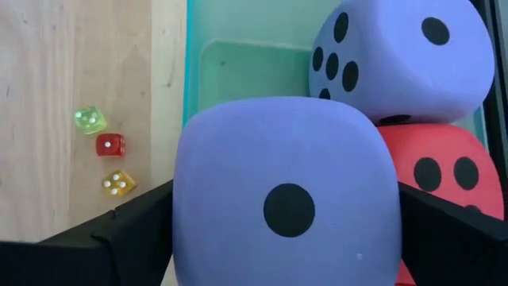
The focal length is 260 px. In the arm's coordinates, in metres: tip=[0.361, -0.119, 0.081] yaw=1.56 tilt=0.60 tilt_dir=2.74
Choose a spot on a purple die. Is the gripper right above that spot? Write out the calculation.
Purple die: pixel (290, 198)
Going straight down, the gripper lands at: (280, 188)
Error right in the picture: about -0.008 m (as if seen from straight overhead; perspective puts the point's pixel right of the landing spot)
Error up in the picture: about -0.004 m
Picture right, in the arm's axes = (cos(yaw), sin(yaw)) = (cos(1.56), sin(1.56)) = (0.011, 1.000)
Picture up, in the arm's axes = (-sin(yaw), cos(yaw)) = (-1.000, 0.011)
Move = error right * picture right + error up * picture up = -0.008 * (0.011, 1.000) + (-0.004) * (-1.000, 0.011) = (0.004, -0.008) m
Goal = tip + move = (0.361, -0.119) + (0.004, -0.008) = (0.365, -0.127) m
Distance to move = sqrt(0.004^2 + (-0.008)^2) = 0.009 m
Lined up (within 0.02 m)? 0.009 < 0.02, so yes
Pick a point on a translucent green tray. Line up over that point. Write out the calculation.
Translucent green tray: pixel (237, 71)
Going straight down, the gripper lands at: (280, 188)
Error right in the picture: about -0.007 m
Error up in the picture: about 0.088 m
Picture right, in the arm's axes = (cos(yaw), sin(yaw)) = (cos(1.56), sin(1.56)) = (0.011, 1.000)
Picture up, in the arm's axes = (-sin(yaw), cos(yaw)) = (-1.000, 0.011)
Move = error right * picture right + error up * picture up = -0.007 * (0.011, 1.000) + 0.088 * (-1.000, 0.011) = (-0.088, -0.006) m
Goal = tip + move = (0.361, -0.119) + (-0.088, -0.006) = (0.273, -0.125) m
Distance to move = sqrt((-0.088)^2 + (-0.006)^2) = 0.088 m
Lined up before the move (within 0.02 m)? 0.088 >= 0.02, so no
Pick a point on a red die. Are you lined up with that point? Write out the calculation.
Red die: pixel (440, 175)
Going straight down, the gripper lands at: (280, 188)
Error right in the picture: about 0.080 m
Error up in the picture: about 0.006 m
Picture right, in the arm's axes = (cos(yaw), sin(yaw)) = (cos(1.56), sin(1.56)) = (0.011, 1.000)
Picture up, in the arm's axes = (-sin(yaw), cos(yaw)) = (-1.000, 0.011)
Move = error right * picture right + error up * picture up = 0.080 * (0.011, 1.000) + 0.006 * (-1.000, 0.011) = (-0.005, 0.080) m
Goal = tip + move = (0.361, -0.119) + (-0.005, 0.080) = (0.356, -0.039) m
Distance to move = sqrt((-0.005)^2 + 0.080^2) = 0.080 m
Lined up (within 0.02 m)? 0.080 >= 0.02, so no
